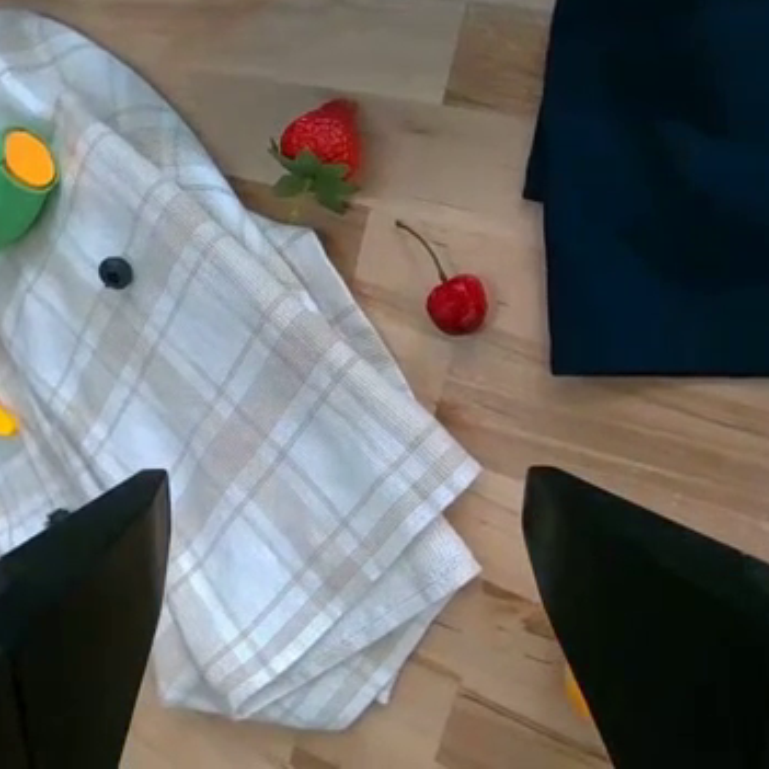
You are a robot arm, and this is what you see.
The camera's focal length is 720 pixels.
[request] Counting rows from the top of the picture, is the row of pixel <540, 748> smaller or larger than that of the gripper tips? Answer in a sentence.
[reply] The row number is larger for pixel <540, 748>.
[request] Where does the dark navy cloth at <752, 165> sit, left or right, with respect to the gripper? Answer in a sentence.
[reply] Relative to the end effector, the dark navy cloth at <752, 165> falls on the right.
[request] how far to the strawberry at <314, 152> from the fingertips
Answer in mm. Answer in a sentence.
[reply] Right now, the strawberry at <314, 152> is 193 mm from the gripper tips.
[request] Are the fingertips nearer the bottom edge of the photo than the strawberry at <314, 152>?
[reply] Yes.
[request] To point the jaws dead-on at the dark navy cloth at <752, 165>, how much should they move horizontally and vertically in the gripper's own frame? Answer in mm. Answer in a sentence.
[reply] To line the gripper up with the dark navy cloth at <752, 165> in its own frame, it should move 135 mm to the right and 39 mm up.
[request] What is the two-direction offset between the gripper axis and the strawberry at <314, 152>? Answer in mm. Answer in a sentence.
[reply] The alignment correction needed for the strawberry at <314, 152> in gripper coordinates is 1 mm to the left and 40 mm up.
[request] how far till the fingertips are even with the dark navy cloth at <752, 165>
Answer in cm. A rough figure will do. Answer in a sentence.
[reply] Projected onto the approach axis, the distance from the fingertips to the dark navy cloth at <752, 165> comes to 14 cm.
